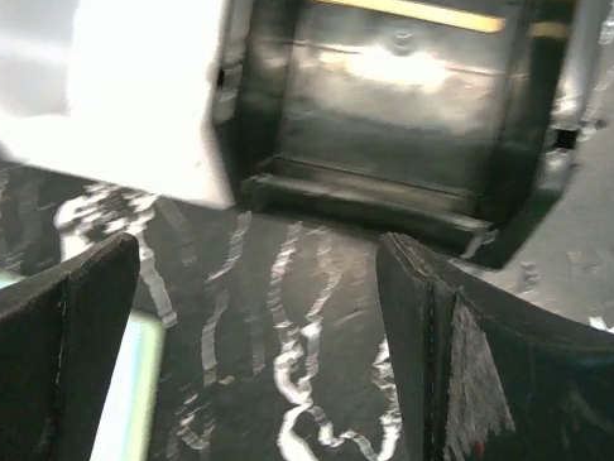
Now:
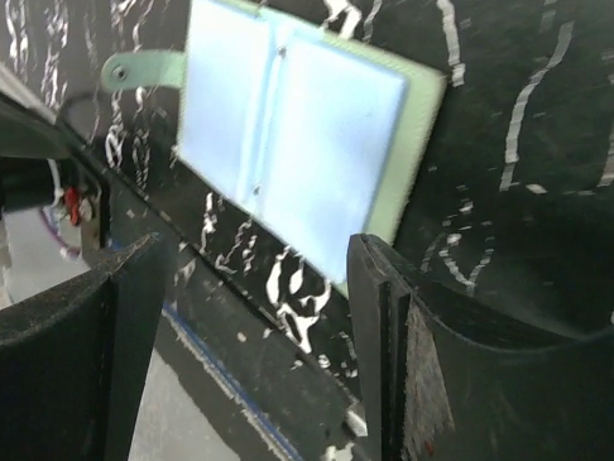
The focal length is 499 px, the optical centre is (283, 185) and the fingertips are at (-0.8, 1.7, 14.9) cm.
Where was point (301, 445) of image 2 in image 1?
out of view
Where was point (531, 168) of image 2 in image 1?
[223, 369]
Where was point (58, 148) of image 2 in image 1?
out of view
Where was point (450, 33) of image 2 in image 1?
[159, 296]
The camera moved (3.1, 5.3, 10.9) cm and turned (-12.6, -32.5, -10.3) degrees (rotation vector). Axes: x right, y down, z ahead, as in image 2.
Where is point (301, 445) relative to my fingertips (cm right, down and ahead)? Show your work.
In image 1: out of view, so can't triangulate
Depth ≈ 28.2 cm
Right of the camera = (x - centre x) · depth / focal length = (301 - 283) · 28.2 / 499 = 1.0 cm
Down from the camera = (y - centre y) · depth / focal length = (445 - 185) · 28.2 / 499 = 14.7 cm
Offset = (right, down, depth) - fingertips = (1.0, 14.7, 28.2) - (-0.8, 1.7, 14.9) = (1.8, 13.0, 13.3) cm
Between the fingers? no
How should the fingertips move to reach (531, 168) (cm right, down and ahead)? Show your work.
In image 1: (223, 369)
Lens distortion: small
Without the rotation = (223, 369) rotated by (12.6, 32.5, 10.3) degrees = (492, 272)
Shift in y = 272 - 168 = 104 px
Pixels from centre = 272 - 185 = 87 px
Depth = (focal length · move down - pixels from centre · move ahead) / shift = (499 · 5.3 - 87 · 10.9) / 104 = (2644.7 - 948.3) / 104 = 1696.4 / 104 = 16.3 cm
Right of the camera = (x - centre x) · depth / focal length = (531 - 283) · 16.3 / 499 = 8.1 cm
Down from the camera = (y - centre y) · depth / focal length = (168 - 185) · 16.3 / 499 = -0.6 cm
Offset = (right, down, depth) - fingertips = (8.1, -0.6, 16.3) - (-0.8, 1.7, 14.9) = (8.9, -2.3, 1.4) cm
Between the fingers? no
